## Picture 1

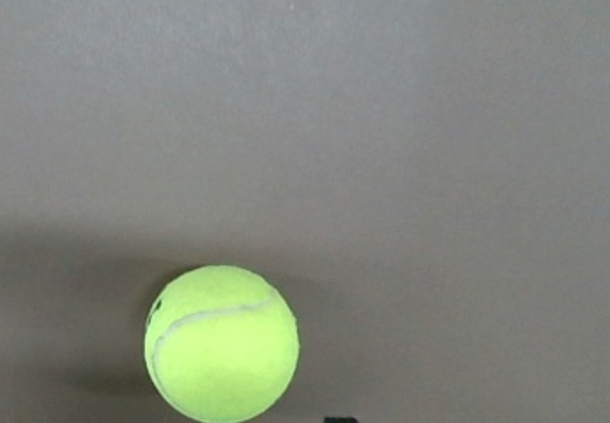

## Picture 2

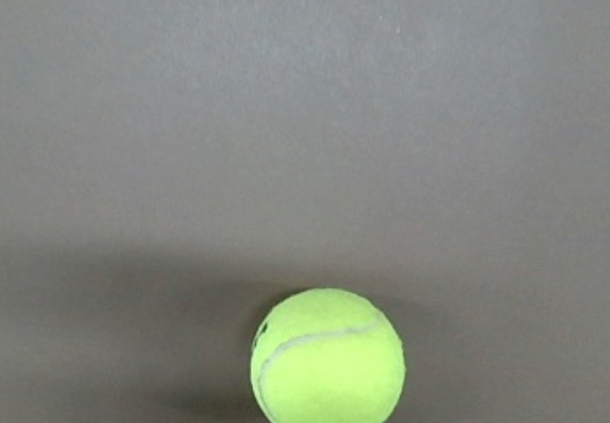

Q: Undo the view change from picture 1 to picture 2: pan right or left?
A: Right
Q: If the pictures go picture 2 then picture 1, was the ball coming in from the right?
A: Yes
